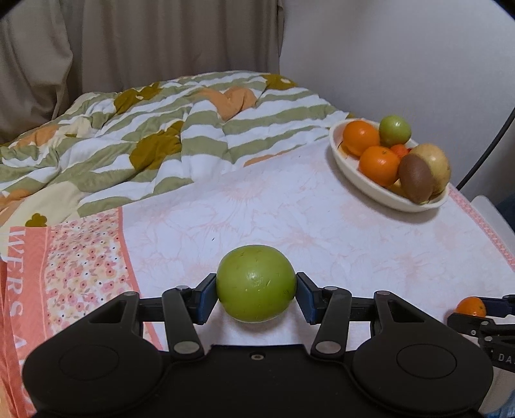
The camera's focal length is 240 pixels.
Operator: Jaw opening for the green round fruit? Round it.
Robot: 5 cm
Operator: Given the green round fruit and the rumpled green-striped quilt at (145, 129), return the one closer to the camera.
Robot: The green round fruit
